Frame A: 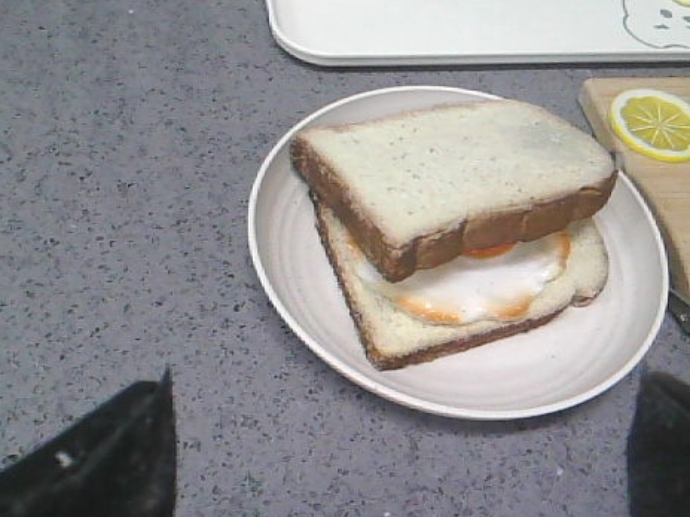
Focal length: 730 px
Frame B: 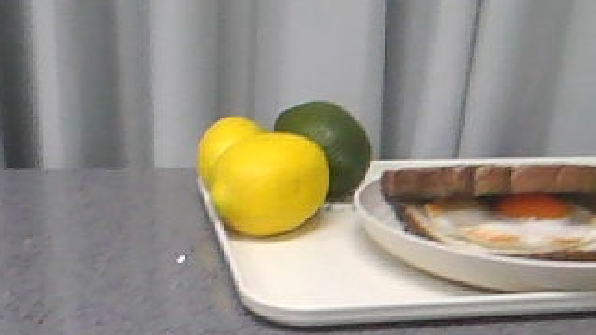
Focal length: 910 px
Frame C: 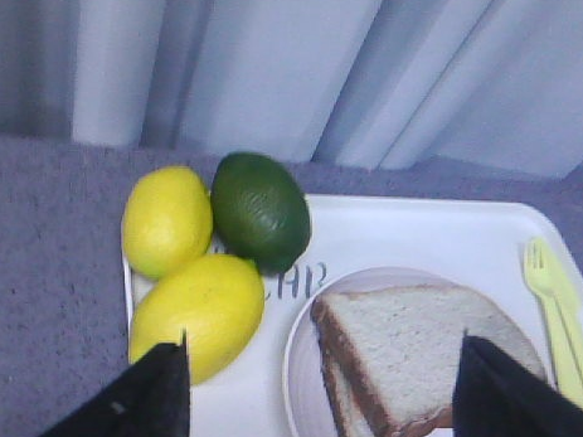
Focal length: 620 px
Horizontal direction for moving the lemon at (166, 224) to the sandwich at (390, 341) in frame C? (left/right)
right
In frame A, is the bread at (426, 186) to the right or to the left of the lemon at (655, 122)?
left
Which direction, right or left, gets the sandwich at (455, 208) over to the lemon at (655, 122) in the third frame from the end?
right
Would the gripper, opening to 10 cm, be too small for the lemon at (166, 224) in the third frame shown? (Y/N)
N
